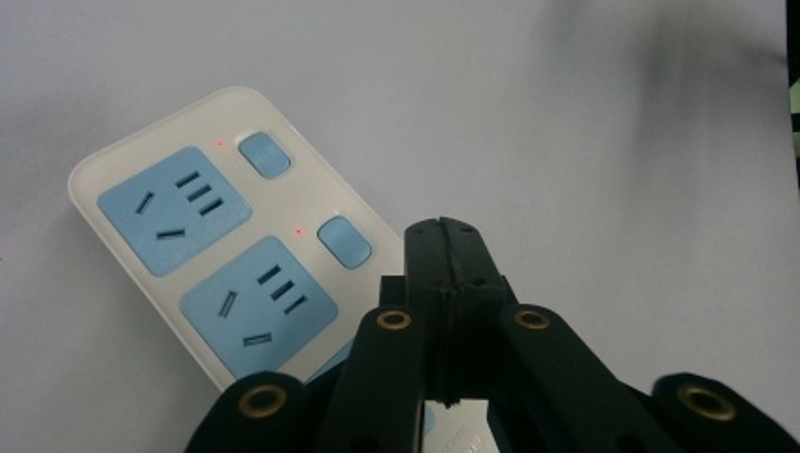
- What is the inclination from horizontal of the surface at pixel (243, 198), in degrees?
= 2
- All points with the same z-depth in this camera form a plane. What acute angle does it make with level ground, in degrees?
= 26
